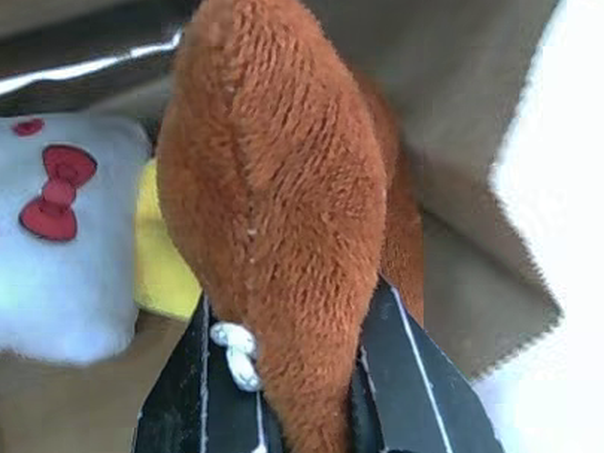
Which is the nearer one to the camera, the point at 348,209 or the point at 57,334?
the point at 348,209

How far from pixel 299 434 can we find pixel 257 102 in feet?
0.121

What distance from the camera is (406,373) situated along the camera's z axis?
0.225 ft

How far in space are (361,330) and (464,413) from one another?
1.4 cm

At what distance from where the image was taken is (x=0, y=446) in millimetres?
139

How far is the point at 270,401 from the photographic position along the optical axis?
65 millimetres

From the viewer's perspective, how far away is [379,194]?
7.5 centimetres

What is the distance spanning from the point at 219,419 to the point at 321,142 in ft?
0.108

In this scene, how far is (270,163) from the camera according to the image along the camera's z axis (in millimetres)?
68

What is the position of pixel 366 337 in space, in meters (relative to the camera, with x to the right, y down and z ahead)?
(0.007, 0.013, 0.072)

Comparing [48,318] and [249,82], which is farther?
[48,318]

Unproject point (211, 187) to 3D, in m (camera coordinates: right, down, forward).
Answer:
(-0.011, -0.005, 0.069)

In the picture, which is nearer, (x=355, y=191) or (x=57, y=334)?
(x=355, y=191)

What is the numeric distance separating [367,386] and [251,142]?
3.0cm

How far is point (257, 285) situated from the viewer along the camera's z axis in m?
0.067

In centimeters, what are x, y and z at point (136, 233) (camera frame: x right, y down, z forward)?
(-4.2, 0.2, 14.5)

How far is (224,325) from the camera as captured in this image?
6.8cm

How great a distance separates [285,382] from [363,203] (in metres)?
0.023

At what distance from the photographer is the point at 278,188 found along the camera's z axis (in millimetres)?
68

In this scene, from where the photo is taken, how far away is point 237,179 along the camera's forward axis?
0.067 m
